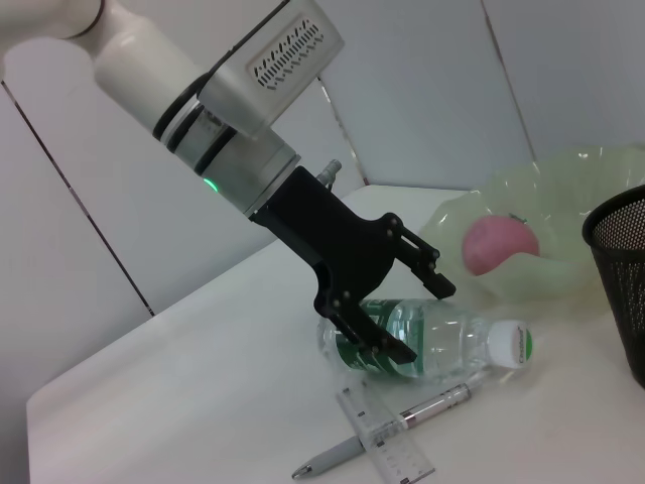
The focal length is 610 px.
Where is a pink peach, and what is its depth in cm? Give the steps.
Location: (499, 243)
Opposite edges: (461, 253), (530, 229)
Apparent size = √((530 − 461)² + (253 − 229)²) = 73 px
Physical size ≈ 6.1 cm
Depth = focal length × physical size / apparent size = 610 × 6.1 / 73 = 51.0 cm
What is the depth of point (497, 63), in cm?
63.7
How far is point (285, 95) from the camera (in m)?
0.33
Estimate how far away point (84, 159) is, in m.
0.85
